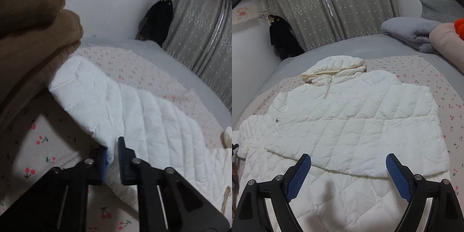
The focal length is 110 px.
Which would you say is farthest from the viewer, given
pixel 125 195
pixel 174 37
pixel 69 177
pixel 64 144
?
pixel 174 37

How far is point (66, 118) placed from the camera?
17.5 centimetres

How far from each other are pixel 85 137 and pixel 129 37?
2.063m

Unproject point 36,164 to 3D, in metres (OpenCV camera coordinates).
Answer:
(-0.110, 0.069, 0.113)

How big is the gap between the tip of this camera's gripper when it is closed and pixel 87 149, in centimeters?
4.7

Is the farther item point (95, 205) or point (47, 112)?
point (47, 112)

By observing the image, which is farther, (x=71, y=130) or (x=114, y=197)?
(x=71, y=130)

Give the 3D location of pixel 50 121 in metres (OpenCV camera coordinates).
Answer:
(-0.108, 0.010, 0.161)

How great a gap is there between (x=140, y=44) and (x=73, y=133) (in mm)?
995

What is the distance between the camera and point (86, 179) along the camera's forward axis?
62 mm

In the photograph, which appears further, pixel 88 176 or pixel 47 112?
pixel 47 112

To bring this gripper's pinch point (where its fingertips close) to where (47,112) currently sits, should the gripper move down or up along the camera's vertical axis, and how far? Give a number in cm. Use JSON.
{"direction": "up", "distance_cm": 4.0}

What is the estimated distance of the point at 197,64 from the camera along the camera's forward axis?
1.519 m

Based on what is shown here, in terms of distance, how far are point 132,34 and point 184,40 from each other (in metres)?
1.035

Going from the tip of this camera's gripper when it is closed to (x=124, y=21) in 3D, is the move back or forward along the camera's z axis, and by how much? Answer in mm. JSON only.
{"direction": "forward", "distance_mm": 1058}

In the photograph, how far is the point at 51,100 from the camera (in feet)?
0.609

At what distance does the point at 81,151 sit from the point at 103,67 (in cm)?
27.2

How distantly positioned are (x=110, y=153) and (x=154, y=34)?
2.211m

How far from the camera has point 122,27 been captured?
50.18 inches

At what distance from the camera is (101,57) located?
372mm

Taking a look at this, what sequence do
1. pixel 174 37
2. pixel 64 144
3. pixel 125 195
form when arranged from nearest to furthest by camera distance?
pixel 125 195
pixel 64 144
pixel 174 37

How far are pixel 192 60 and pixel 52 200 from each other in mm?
2414

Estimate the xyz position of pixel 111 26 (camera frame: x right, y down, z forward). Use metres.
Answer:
(-0.049, -1.207, 1.114)

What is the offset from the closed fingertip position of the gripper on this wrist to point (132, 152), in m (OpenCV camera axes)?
(0.019, -0.001, -0.038)

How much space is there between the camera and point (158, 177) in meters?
0.065

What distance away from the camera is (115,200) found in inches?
4.63

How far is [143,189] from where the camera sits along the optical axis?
2.06 inches
